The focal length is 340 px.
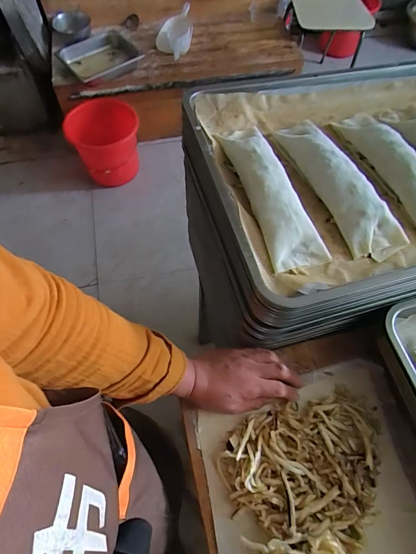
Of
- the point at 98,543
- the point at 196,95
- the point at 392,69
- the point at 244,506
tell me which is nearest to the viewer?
the point at 98,543

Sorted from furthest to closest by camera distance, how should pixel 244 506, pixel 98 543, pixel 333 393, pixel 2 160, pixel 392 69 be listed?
pixel 2 160 → pixel 392 69 → pixel 333 393 → pixel 244 506 → pixel 98 543

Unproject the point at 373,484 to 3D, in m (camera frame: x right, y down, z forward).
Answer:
(0.209, 0.262, 0.423)

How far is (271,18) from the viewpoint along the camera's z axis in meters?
1.630

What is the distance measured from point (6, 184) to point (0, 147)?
196mm

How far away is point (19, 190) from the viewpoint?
1881 mm

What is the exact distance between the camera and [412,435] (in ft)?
1.485

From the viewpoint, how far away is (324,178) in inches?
19.09

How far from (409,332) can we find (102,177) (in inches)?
60.34

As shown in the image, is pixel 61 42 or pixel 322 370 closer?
pixel 322 370

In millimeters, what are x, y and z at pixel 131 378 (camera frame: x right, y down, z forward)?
(-85, 113, 377)

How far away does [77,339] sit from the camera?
12.56 inches

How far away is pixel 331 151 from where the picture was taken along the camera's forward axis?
495mm

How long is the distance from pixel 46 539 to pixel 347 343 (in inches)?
17.95

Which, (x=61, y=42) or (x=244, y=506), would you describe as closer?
(x=244, y=506)

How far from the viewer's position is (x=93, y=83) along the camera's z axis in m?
1.485

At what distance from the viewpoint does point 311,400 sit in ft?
1.538

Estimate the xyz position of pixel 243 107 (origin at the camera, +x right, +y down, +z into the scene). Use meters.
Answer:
(0.059, -0.277, 0.552)

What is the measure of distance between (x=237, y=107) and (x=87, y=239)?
4.296 ft

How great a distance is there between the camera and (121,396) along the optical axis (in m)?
0.397

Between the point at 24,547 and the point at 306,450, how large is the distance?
0.369 metres

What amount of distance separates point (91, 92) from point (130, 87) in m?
0.180
